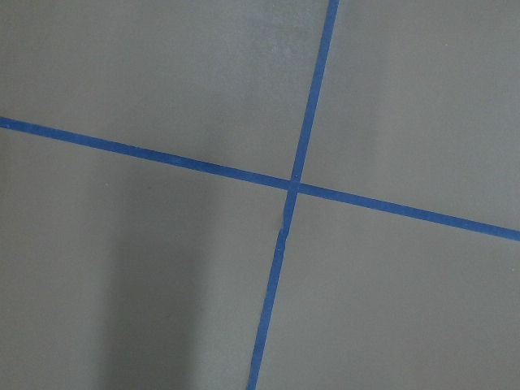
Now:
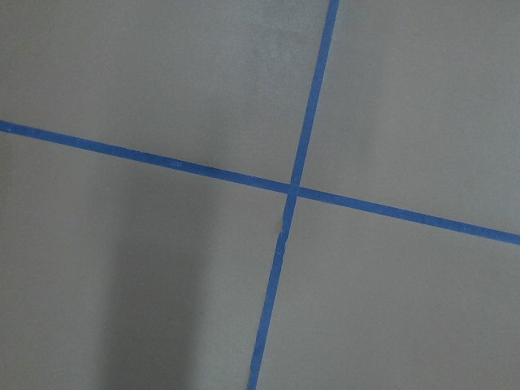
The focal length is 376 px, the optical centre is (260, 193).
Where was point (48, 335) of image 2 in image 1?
[47, 332]
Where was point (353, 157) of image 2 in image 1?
[354, 153]
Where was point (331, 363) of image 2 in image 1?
[332, 360]
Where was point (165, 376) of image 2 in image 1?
[165, 373]
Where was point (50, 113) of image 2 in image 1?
[49, 109]
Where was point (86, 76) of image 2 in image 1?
[85, 72]
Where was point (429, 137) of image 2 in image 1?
[430, 133]
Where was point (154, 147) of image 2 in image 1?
[154, 143]
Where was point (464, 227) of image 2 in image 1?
[465, 224]
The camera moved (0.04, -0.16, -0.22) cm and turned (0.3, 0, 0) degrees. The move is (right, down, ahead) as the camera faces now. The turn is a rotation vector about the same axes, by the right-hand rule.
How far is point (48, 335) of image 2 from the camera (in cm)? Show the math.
Same point in image 1: (47, 332)
Lens distortion: small
Corrected for the turn = (47, 332) rotated by (-0.3, 0, 0) degrees = (47, 334)
Parallax in x = 47 - 48 = -1 px, too small to triangulate
Depth by eye ~ 36.5 cm
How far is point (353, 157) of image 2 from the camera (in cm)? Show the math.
Same point in image 1: (354, 153)
Lens distortion: small
Corrected for the turn = (354, 153) rotated by (-0.3, 0, 0) degrees = (354, 155)
Parallax in y = 155 - 157 = -2 px, too small to triangulate
Depth by eye ~ 38.9 cm
